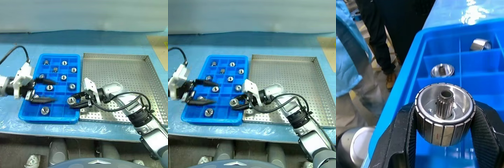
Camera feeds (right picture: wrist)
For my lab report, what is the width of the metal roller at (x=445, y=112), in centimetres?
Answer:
3.1cm
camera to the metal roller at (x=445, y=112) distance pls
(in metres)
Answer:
0.079m
